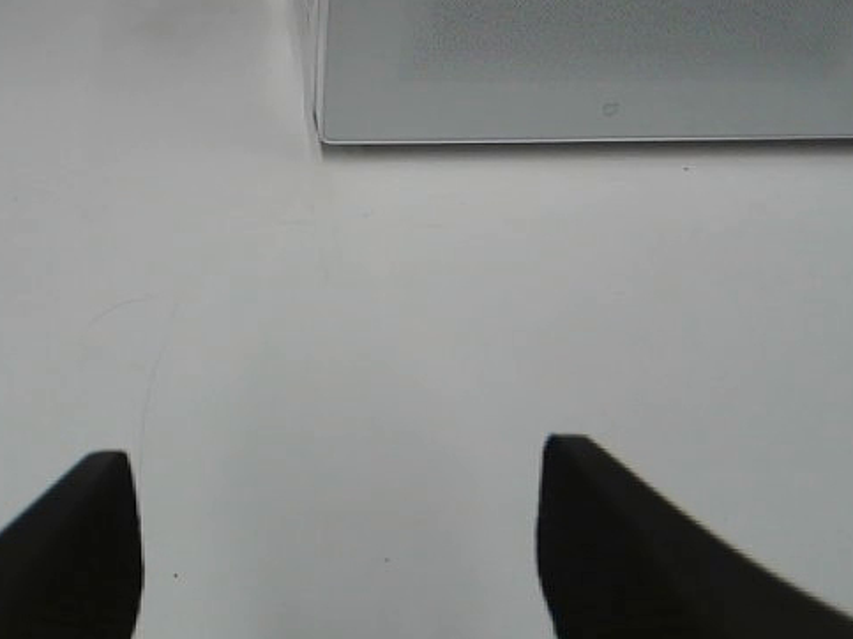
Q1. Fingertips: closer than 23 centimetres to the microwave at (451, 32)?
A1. No

